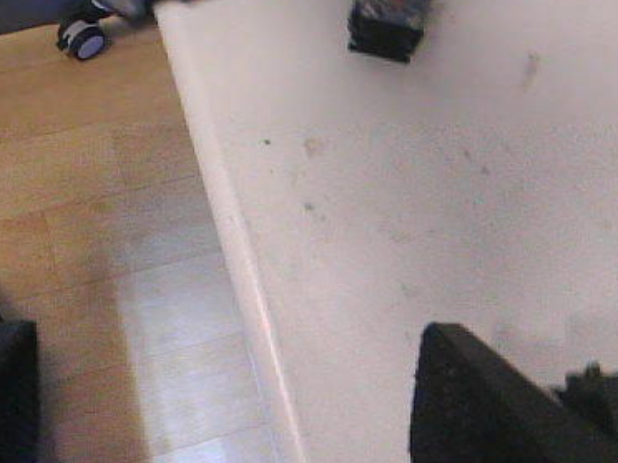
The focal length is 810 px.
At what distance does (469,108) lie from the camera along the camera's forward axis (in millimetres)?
414

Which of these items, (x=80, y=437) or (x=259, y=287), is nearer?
(x=259, y=287)

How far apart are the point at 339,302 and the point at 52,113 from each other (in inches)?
37.32

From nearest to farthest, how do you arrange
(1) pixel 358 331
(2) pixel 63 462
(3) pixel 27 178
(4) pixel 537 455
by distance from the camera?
(4) pixel 537 455, (1) pixel 358 331, (2) pixel 63 462, (3) pixel 27 178

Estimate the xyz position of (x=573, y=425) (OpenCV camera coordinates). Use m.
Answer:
(0.028, 0.021, 0.092)

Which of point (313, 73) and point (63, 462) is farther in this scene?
point (63, 462)

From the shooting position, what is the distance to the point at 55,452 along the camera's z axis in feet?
3.492

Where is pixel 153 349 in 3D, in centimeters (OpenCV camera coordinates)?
(-21.5, 16.3, 112.4)

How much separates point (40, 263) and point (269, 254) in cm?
84.2

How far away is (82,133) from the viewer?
3.945 feet

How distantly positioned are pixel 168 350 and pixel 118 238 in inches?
7.09

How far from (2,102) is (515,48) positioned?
0.960 m

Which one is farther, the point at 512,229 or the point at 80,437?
the point at 80,437

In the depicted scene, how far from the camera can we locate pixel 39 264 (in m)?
1.135

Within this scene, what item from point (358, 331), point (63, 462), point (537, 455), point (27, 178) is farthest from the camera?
point (27, 178)

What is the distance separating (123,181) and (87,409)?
12.99 inches

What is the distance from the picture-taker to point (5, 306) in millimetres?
1109

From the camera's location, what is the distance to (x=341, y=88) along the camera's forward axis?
0.408m

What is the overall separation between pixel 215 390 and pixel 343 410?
2.582ft

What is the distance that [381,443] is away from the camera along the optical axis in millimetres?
353

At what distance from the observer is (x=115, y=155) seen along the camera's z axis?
3.941 ft

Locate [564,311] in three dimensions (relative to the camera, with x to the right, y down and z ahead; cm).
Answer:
(11.4, 3.5, 38.4)

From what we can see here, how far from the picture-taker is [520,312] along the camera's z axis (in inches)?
15.01
